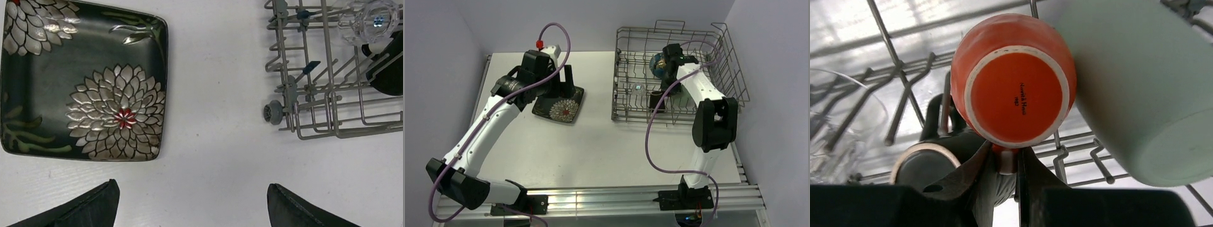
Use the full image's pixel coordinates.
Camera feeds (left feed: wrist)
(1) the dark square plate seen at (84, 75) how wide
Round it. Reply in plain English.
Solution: The real width of the dark square plate seen at (84, 75) is roughly 20 centimetres.
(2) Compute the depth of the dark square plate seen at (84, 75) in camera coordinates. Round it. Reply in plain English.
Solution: Along the camera's viewing axis, the dark square plate seen at (84, 75) is 36 centimetres out.
